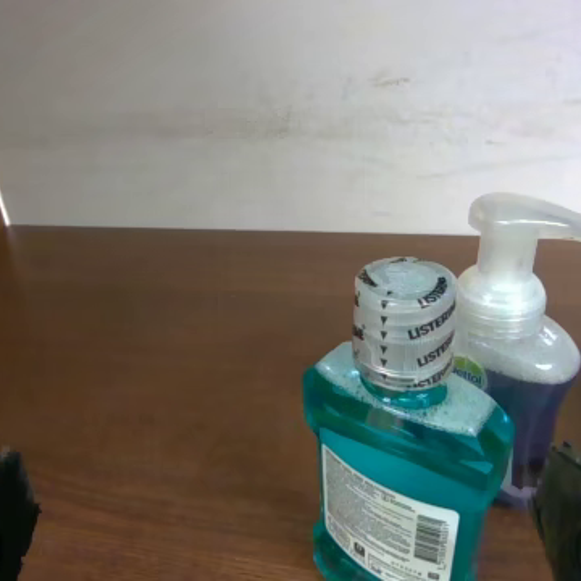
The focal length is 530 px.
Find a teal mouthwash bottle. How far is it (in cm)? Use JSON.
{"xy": [413, 430], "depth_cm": 16.6}
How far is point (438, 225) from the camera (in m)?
0.608
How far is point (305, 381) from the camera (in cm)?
19.8
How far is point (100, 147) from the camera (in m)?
0.642
